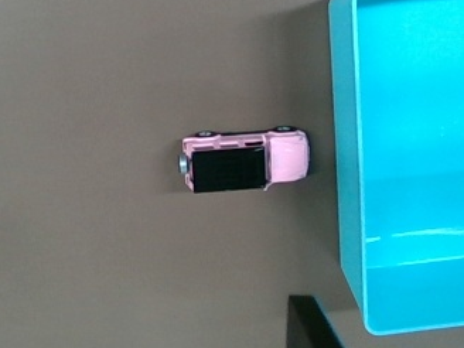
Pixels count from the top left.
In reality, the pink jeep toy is 2.1 inches wide.
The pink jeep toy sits 20.9 inches from the camera.
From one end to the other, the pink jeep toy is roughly 5.0 inches.
